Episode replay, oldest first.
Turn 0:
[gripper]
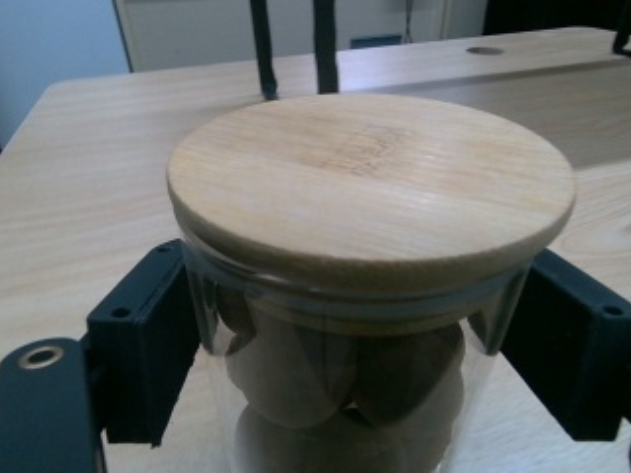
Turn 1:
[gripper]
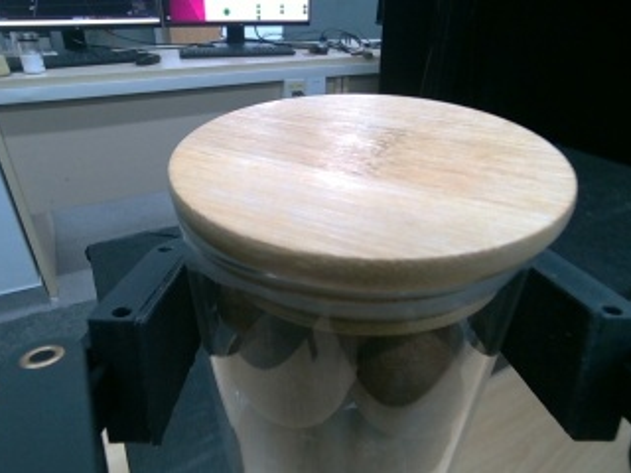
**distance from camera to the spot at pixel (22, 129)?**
about 47.6 inches

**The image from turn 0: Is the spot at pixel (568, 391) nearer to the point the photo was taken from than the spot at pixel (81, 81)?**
yes

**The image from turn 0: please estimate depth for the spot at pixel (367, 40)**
about 65.1 inches

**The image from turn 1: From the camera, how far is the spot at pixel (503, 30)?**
about 55.1 inches

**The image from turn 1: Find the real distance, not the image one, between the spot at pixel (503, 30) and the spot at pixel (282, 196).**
about 63.6 inches

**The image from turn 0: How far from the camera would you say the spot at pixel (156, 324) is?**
about 2.8 inches

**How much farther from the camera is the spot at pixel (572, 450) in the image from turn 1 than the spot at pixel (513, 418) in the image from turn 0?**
9.7 inches

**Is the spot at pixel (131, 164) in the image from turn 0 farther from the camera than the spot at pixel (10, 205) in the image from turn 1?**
no

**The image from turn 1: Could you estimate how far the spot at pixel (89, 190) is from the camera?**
about 54.4 inches

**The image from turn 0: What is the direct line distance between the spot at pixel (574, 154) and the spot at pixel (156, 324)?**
about 13.3 inches

